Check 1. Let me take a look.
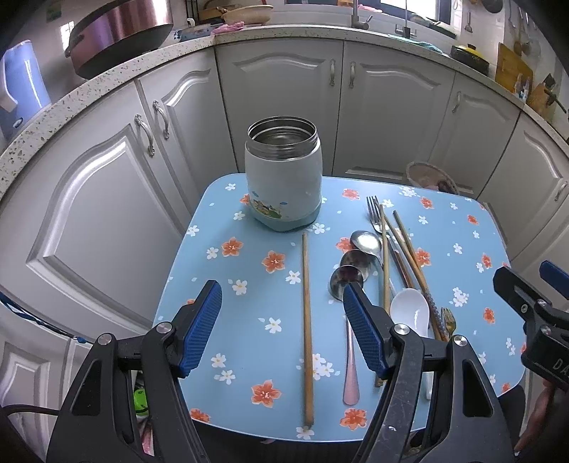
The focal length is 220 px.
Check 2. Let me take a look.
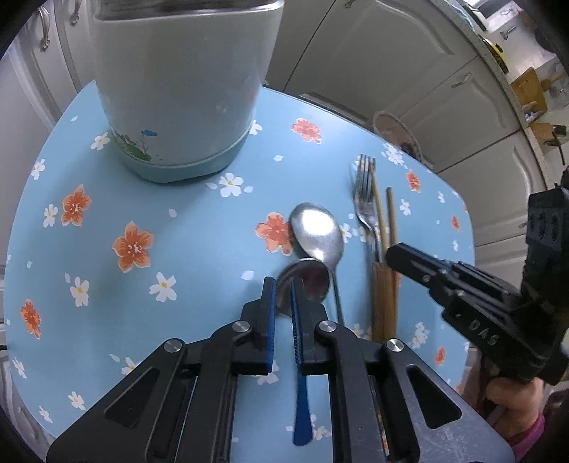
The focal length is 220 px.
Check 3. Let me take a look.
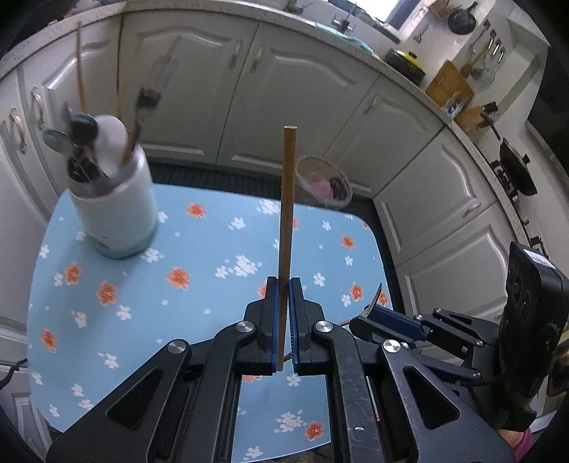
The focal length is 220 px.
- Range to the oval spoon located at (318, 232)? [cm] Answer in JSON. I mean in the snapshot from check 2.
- {"answer_cm": 15.9}
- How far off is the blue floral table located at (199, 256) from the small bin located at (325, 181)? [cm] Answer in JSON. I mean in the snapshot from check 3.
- {"answer_cm": 80.1}
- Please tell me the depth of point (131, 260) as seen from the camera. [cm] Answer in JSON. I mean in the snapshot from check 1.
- {"answer_cm": 38.4}
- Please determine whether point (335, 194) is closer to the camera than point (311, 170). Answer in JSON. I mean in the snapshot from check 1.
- {"answer": false}
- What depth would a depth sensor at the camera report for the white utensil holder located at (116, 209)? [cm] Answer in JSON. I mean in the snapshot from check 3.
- {"answer_cm": 16.4}
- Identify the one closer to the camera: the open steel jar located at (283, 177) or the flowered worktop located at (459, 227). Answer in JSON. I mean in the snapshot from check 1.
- {"answer": "open steel jar"}
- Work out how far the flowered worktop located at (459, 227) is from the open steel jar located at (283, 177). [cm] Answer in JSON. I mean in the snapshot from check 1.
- {"answer_cm": 32.4}
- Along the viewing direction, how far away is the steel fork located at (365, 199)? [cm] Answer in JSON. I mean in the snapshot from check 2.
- {"answer_cm": 18.8}
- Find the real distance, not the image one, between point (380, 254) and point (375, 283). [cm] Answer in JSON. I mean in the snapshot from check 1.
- {"answer_cm": 4.4}
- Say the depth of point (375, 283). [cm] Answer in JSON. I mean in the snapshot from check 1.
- {"answer_cm": 25.3}
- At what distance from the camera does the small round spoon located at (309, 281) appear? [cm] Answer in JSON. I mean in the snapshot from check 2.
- {"answer_cm": 13.6}
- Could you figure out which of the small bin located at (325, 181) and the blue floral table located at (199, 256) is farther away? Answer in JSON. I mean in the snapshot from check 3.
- {"answer": "small bin"}
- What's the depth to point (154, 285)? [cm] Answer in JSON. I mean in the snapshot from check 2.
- {"answer_cm": 11.9}
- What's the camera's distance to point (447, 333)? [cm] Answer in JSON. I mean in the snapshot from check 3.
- {"answer_cm": 12.4}
